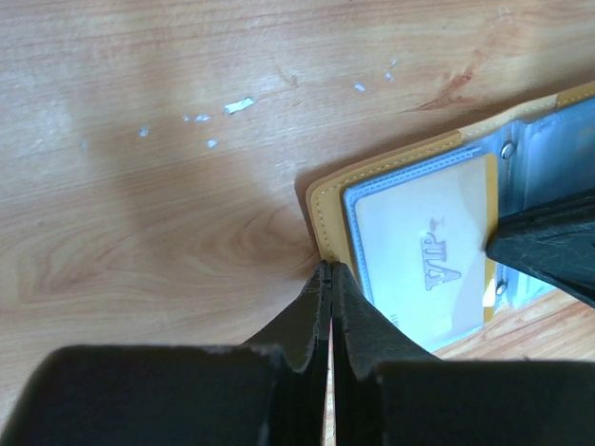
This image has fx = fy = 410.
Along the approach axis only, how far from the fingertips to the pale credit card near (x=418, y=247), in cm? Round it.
1 centimetre
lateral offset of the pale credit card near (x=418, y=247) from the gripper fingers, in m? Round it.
right: 0.03 metres
